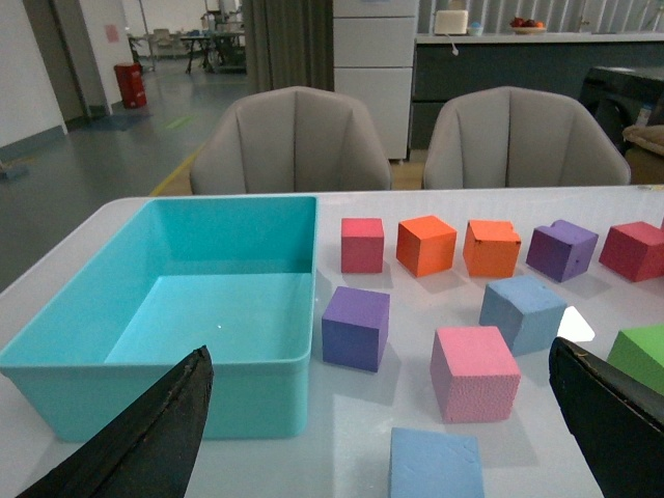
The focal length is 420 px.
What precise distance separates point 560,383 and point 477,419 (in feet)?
1.037

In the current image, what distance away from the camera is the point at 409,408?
1.296 feet

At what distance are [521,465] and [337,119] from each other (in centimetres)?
91.2

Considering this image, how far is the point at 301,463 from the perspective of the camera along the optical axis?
1.144 ft

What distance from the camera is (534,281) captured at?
1.532 ft

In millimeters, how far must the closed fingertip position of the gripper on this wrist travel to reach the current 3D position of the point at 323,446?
299

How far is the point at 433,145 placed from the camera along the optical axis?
3.442 feet

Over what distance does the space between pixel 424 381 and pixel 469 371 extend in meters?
0.084

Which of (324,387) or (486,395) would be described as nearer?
(486,395)

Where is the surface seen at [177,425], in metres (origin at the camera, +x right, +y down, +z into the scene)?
(-0.030, 0.034, 0.082)

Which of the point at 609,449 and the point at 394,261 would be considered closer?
the point at 609,449

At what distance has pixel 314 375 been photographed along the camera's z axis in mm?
435

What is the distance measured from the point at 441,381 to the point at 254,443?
177 millimetres

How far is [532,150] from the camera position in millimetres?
1068

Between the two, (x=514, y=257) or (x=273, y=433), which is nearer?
(x=273, y=433)

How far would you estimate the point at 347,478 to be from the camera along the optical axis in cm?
33.5

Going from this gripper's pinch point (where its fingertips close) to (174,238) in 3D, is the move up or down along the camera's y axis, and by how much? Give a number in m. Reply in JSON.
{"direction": "up", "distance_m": 0.047}

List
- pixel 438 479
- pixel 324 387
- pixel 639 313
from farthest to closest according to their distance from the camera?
pixel 639 313 → pixel 324 387 → pixel 438 479

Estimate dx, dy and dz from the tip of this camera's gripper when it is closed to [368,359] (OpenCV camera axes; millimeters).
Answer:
(29, 86, 324)

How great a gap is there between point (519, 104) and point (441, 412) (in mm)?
961

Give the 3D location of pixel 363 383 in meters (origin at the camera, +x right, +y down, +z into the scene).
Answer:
(0.033, 0.131, 0.423)

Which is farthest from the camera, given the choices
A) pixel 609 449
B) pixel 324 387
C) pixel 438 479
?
pixel 324 387

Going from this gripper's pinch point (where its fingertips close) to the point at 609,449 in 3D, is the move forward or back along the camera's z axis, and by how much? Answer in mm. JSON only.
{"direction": "back", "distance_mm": 21}

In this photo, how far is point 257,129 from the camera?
1097 mm

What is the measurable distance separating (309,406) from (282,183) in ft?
2.703

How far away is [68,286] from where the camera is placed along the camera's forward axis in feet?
1.300

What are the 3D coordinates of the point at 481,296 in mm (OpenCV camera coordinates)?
(200, 55, 549)
